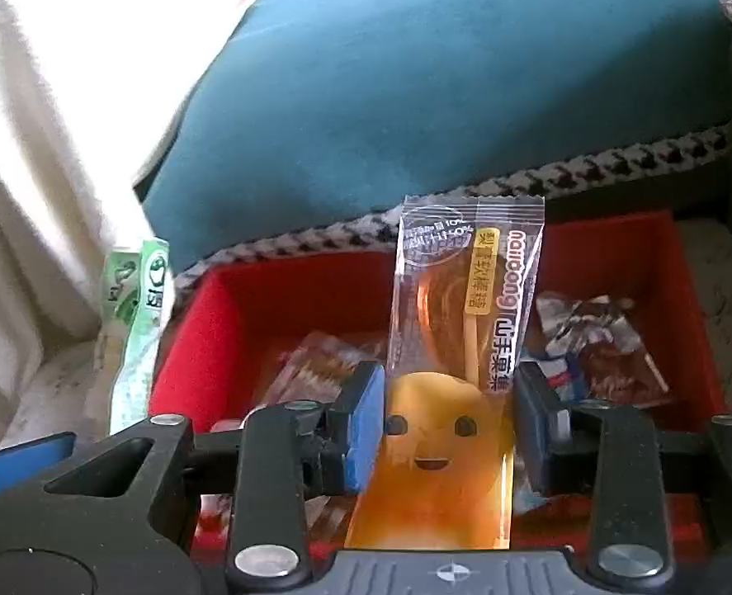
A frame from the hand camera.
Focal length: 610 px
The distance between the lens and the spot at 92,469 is 81 mm.
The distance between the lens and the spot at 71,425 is 421 mm.
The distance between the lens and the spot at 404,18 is 315 mm.
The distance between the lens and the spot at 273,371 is 397 mm.
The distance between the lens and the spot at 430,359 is 141 mm.
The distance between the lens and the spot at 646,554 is 57 mm.
